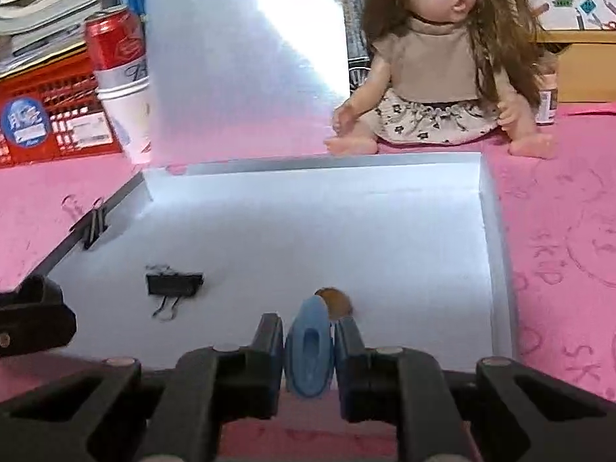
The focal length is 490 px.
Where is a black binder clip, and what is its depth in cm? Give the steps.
Position in the image: (167, 284)
Endpoints: (166, 320), (176, 271)
Span in the image = √((176 − 166)² + (320 − 271)²) = 50 px
True span ≈ 3.2 cm
Depth = focal length × true span ÷ span in the image = 490 × 3.2 ÷ 50 = 31.4 cm
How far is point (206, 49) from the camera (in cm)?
51.6
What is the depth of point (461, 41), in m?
0.43
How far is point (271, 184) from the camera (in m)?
0.41
